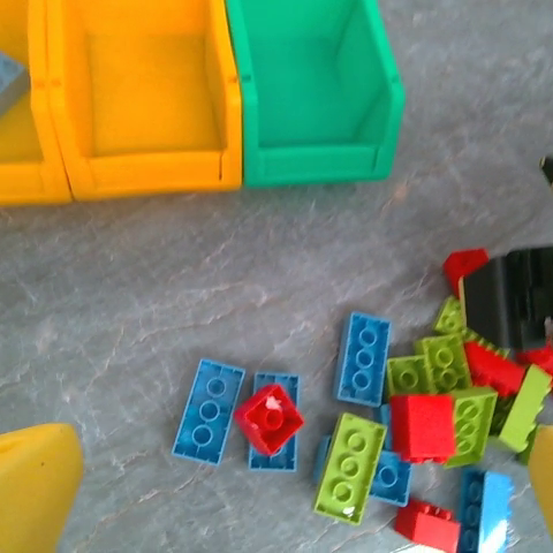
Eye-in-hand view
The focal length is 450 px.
Prompt: If this image were shown on a transparent display and viewed from its front, is the lime brick at (354, 454) to the left or right of the blue brick at (203, 432)?
[A] left [B] right
Response: B

Prompt: For someone opposite the camera, to bring the blue brick at (203, 432) closer to the lime brick at (354, 454), should I say move it to your right or left?
[A] left [B] right
Response: A

Prompt: If only the left half of the picture were kept, would the orange bin at (144, 92) be cropped out?
[A] no [B] yes
Response: A

